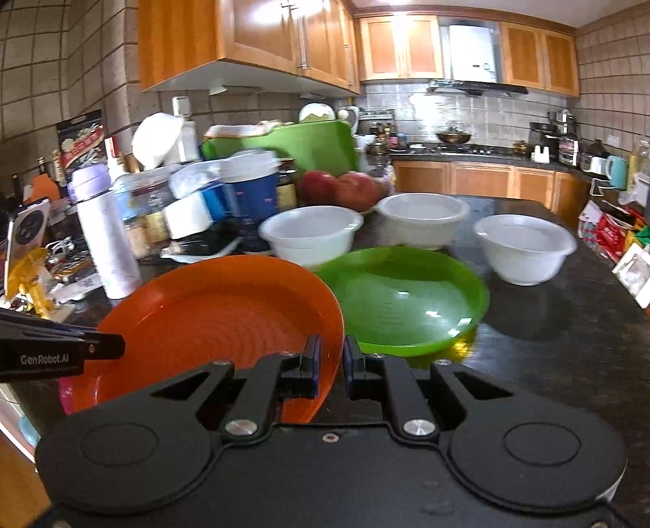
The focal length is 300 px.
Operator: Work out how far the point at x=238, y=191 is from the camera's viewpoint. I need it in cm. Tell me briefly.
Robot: Somewhere near 38.8 cm.
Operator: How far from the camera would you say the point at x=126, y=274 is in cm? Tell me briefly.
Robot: Approximately 36.5 cm.
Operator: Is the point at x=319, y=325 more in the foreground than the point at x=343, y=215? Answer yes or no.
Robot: yes
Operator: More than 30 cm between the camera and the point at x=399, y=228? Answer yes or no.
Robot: yes
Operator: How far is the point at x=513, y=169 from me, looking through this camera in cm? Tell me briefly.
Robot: Somewhere near 213.7 cm.
